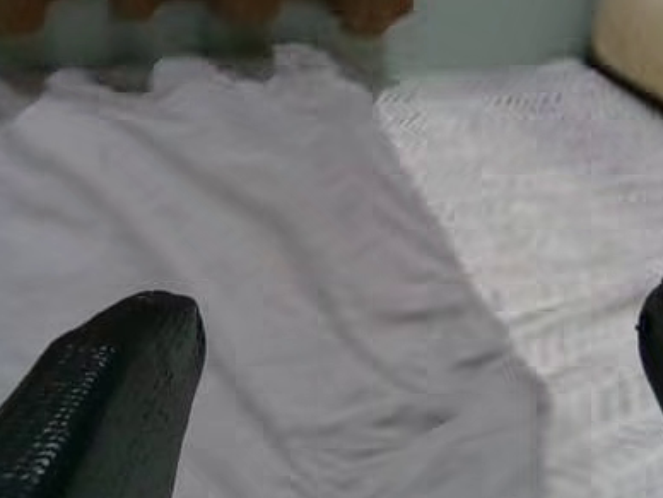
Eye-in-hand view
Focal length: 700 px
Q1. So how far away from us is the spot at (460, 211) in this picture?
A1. 69.1cm

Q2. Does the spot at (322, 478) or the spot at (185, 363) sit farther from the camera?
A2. The spot at (322, 478)

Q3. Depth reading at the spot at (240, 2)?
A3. 80.0cm

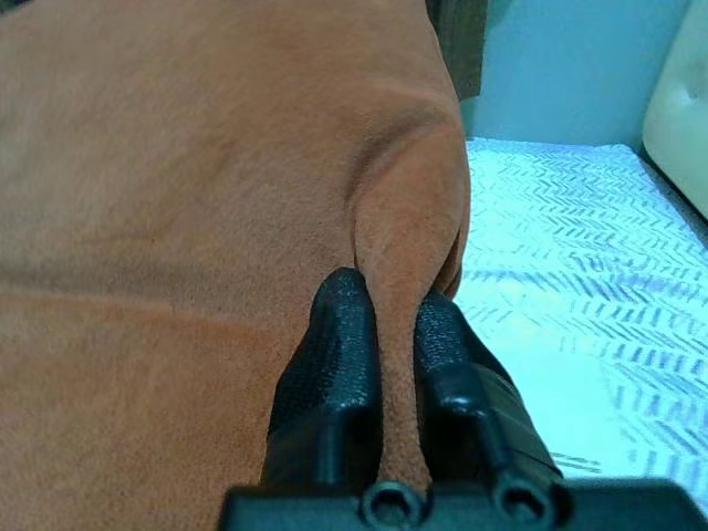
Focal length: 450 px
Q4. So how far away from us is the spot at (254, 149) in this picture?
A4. 11.7cm

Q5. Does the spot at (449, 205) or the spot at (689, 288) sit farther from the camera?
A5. The spot at (689, 288)

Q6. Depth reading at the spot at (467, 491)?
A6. 5.5cm

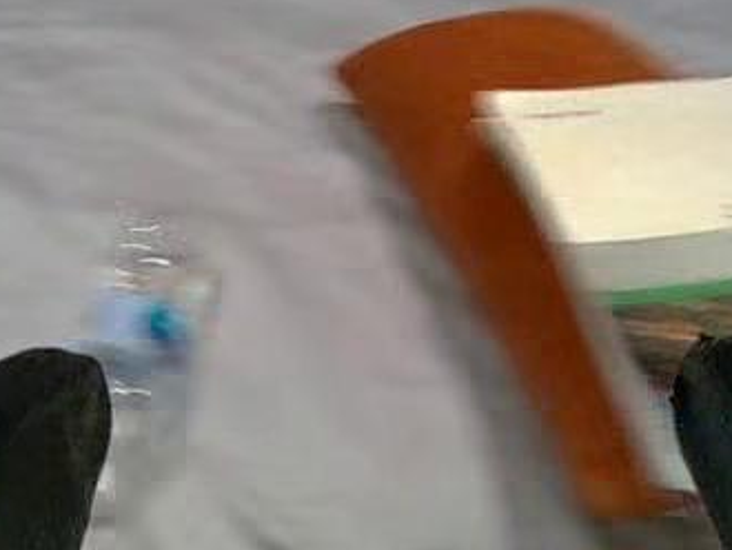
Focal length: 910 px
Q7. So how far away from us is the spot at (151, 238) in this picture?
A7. 58.5cm

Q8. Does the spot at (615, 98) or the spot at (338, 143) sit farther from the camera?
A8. The spot at (338, 143)

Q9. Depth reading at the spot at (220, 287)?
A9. 55.2cm

